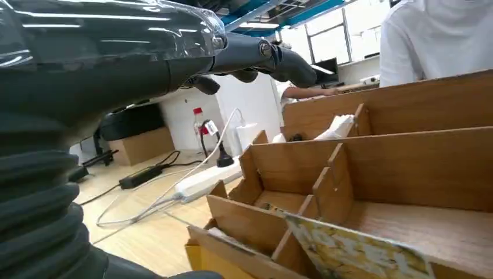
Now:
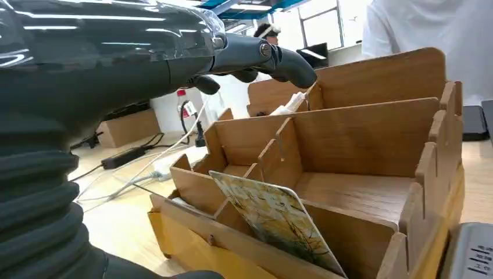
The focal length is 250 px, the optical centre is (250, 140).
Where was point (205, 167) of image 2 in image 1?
[241, 193]
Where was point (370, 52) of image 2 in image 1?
[390, 68]
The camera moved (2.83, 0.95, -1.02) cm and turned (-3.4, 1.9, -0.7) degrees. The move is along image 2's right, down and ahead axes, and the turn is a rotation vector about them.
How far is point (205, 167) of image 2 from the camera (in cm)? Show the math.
Match in image 1: (241, 193)
Lens distortion: small
Corrected for the turn = (241, 193) rotated by (3.4, -1.9, 0.7) degrees = (232, 178)
Parallax in x = 232 − 205 = 27 px
Pixels from centre = 232 − 250 = -18 px
Depth = (focal length × move right − pixels from centre × move ahead) / parallax = (250 × 2.83 − (-18) × (-1.02)) / 27 = (707.5 − 18.36) / 27 = 689.14 / 27 = 25.5 cm
